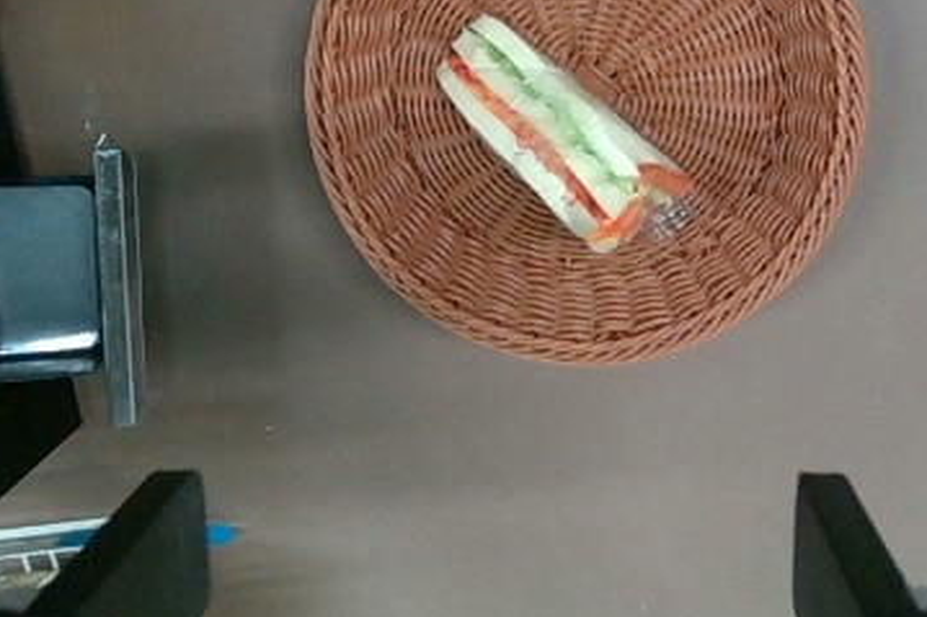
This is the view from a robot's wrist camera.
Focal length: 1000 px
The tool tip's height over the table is 16.6 inches.
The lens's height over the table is 22.3 inches.
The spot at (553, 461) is 0.0 inches above the table.
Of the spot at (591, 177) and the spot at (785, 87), the spot at (785, 87) is lower.
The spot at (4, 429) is 3.3 inches above the table.
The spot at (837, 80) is 2.3 inches above the table.
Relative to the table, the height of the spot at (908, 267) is 0.0 inches.
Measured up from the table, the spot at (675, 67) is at 0.8 inches.
